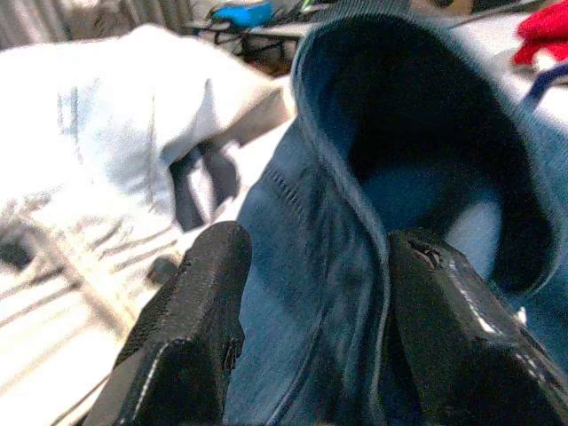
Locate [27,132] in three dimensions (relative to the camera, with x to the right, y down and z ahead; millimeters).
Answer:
(-88, -30, 122)

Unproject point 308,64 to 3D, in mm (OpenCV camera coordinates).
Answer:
(6, -38, 87)

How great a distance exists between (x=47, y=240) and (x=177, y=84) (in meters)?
0.10

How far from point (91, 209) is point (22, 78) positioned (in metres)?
0.06

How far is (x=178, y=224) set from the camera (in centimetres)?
19.0

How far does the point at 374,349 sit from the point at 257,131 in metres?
0.25

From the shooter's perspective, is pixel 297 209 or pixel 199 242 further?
pixel 297 209

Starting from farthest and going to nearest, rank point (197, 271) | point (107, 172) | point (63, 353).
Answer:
point (107, 172) → point (63, 353) → point (197, 271)

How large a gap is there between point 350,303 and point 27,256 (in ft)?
0.32

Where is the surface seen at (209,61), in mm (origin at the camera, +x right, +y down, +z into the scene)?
(-48, -100, 226)

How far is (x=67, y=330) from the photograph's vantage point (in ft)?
0.36

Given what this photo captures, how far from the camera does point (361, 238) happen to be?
95mm

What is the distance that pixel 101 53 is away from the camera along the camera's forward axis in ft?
0.54

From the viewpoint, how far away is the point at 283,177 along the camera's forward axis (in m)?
0.15

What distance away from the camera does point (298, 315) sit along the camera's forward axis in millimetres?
109

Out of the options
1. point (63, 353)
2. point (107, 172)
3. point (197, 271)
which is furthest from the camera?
point (107, 172)

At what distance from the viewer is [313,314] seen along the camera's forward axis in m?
0.10

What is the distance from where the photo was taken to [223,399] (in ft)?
0.23

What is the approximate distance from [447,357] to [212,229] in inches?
2.48

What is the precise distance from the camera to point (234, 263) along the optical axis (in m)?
0.08

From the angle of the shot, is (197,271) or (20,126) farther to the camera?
(20,126)

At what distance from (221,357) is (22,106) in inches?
4.67
